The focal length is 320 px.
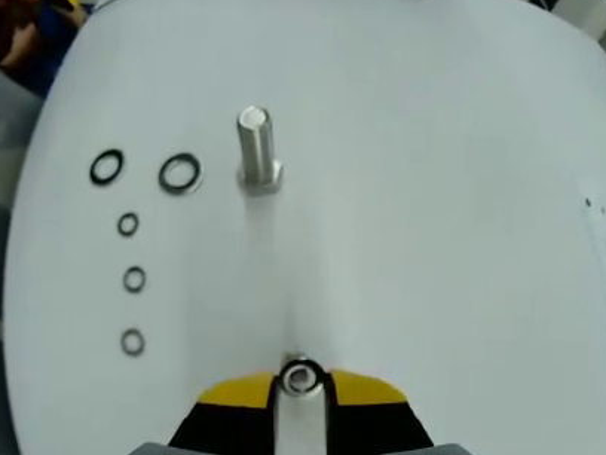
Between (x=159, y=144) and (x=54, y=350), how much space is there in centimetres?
18.3

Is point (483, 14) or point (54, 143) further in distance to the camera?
point (483, 14)

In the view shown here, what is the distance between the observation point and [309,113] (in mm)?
247

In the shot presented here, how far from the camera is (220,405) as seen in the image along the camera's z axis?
76 millimetres

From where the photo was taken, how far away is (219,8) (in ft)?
1.003

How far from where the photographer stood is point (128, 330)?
0.586ft

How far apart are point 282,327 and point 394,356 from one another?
7.4 centimetres

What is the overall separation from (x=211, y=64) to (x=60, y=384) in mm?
305

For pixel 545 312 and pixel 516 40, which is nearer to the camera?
pixel 545 312

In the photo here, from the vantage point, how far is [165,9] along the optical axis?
12.09 inches

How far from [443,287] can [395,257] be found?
41 millimetres

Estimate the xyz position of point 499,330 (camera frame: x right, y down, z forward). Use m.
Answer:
(0.147, 0.075, 0.192)

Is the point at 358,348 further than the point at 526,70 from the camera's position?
No

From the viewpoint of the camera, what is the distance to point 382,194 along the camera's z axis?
22.4cm

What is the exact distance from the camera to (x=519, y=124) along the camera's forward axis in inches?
10.56

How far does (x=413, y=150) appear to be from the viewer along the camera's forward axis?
240 millimetres

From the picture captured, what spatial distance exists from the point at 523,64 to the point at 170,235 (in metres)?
0.477

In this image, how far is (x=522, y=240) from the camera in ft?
0.719

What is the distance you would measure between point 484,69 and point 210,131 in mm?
318

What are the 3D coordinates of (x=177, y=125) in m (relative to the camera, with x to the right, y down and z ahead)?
(-0.103, -0.085, 0.237)

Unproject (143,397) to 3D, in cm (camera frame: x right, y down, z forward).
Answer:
(-10.3, 11.0, 16.4)

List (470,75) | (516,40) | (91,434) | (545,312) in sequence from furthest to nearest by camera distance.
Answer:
1. (516,40)
2. (470,75)
3. (545,312)
4. (91,434)

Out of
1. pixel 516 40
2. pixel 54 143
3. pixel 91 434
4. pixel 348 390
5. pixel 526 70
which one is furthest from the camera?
pixel 516 40
